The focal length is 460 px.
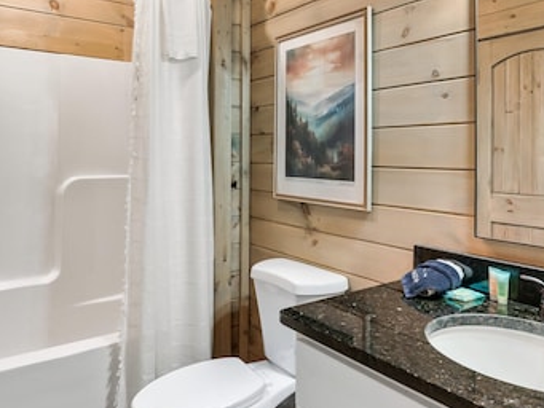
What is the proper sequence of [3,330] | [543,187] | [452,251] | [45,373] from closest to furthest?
[543,187] < [452,251] < [45,373] < [3,330]

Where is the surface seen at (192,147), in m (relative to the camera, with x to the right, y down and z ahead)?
(-0.34, -0.25, 1.99)

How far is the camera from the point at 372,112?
1.53 meters

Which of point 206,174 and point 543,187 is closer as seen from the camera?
point 543,187

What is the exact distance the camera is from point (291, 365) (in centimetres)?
170

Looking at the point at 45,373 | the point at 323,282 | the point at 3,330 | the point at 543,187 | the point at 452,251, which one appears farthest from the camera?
the point at 3,330

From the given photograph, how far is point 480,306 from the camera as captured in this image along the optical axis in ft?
3.68

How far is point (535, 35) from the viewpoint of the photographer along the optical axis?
1065 millimetres

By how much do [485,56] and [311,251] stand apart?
1003mm

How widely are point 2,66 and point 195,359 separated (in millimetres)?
1683

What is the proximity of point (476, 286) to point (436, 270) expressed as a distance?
120 mm

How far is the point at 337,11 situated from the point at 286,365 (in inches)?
51.7

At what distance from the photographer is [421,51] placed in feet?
4.41

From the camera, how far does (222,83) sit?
2111 millimetres

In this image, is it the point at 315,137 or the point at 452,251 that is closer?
the point at 452,251

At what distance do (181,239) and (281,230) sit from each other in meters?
0.43

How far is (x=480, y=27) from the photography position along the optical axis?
46.2 inches

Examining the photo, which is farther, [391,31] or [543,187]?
[391,31]

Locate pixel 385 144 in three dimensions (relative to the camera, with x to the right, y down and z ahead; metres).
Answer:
(0.38, -0.20, 1.50)

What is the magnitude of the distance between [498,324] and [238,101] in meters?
1.53

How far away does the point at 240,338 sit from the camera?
2.29 m

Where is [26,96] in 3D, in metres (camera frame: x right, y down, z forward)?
(-1.23, -0.55, 2.36)

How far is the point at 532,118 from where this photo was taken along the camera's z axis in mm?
1090
